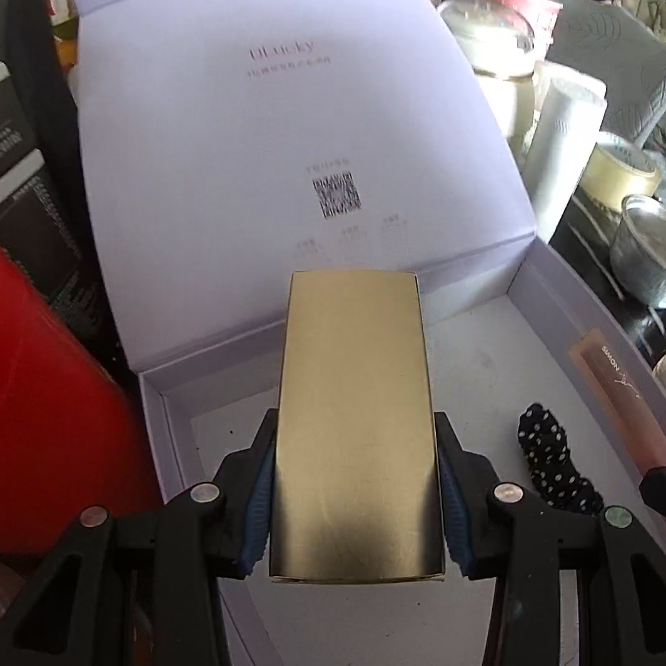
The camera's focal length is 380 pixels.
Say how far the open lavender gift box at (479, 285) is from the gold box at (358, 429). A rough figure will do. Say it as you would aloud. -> fourteen centimetres
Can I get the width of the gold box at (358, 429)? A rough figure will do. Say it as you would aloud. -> four centimetres
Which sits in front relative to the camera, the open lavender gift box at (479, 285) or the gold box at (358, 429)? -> the gold box
